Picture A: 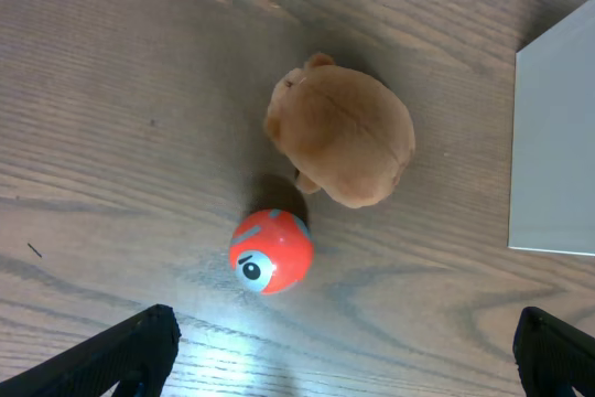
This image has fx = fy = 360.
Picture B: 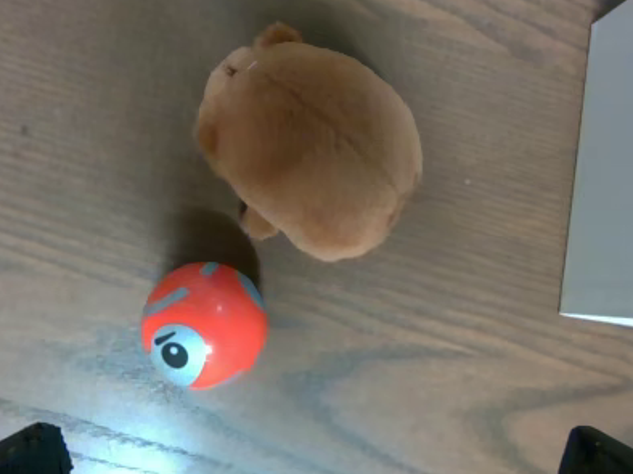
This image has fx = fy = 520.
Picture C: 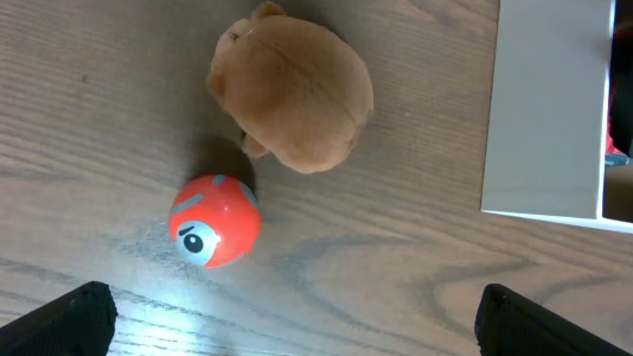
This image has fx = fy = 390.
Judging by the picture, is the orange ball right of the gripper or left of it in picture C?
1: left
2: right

1

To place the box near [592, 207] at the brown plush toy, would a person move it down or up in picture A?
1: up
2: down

1

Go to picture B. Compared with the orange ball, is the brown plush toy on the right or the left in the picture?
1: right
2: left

1

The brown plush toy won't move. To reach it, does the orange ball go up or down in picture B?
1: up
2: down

1

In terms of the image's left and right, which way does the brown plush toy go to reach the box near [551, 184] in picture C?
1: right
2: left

1

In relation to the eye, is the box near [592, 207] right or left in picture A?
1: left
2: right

2

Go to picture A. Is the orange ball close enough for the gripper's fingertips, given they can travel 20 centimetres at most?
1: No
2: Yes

2

